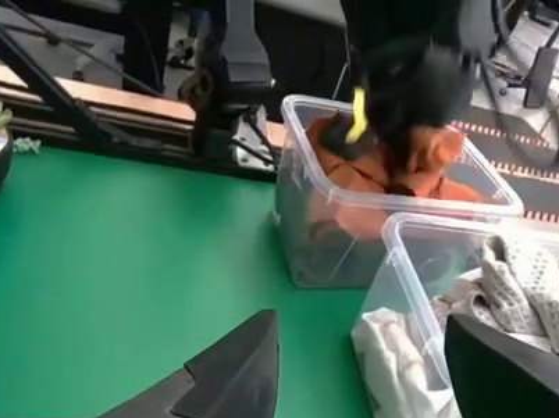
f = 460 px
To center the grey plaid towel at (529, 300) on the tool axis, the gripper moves 139 mm right and 92 mm down.
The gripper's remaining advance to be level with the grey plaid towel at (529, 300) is 195 mm.
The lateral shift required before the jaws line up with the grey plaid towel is 139 mm right.
